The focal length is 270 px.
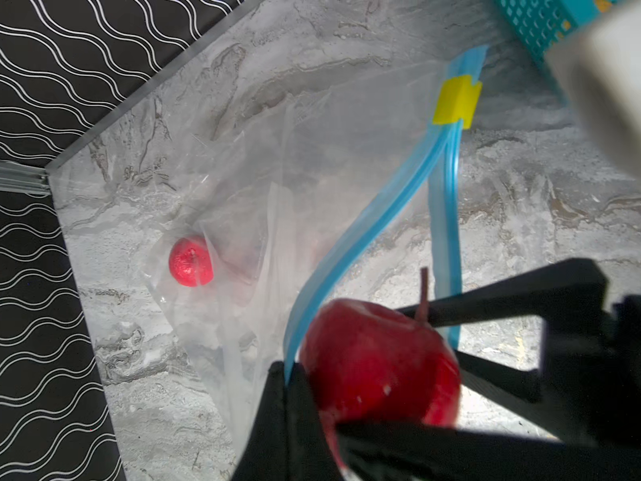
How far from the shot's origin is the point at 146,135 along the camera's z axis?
37.3 centimetres

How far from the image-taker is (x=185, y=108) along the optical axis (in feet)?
1.18

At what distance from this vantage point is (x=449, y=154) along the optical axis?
0.10 m

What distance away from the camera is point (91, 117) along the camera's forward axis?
408 millimetres

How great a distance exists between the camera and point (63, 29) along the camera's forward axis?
28.5 centimetres

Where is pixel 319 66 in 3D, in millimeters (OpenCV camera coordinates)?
(-3, -199, 319)

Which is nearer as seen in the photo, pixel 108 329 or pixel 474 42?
pixel 474 42

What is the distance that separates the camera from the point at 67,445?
382mm

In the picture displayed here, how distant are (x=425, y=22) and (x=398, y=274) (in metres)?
0.26

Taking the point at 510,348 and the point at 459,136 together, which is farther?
the point at 510,348

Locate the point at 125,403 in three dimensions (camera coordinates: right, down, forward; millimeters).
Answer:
(-297, 230, 387)

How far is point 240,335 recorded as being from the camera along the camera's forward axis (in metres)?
0.35

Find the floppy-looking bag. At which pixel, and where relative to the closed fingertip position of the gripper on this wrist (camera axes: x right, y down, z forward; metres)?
[245, 166], offset (-0.089, -0.137, 0.246)

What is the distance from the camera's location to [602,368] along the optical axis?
0.11 m

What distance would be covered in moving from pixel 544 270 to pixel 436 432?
2.98 inches

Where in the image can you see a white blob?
(628, 91)

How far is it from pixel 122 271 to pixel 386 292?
38.5 cm

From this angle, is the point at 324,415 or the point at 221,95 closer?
the point at 324,415

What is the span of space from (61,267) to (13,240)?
0.264 ft
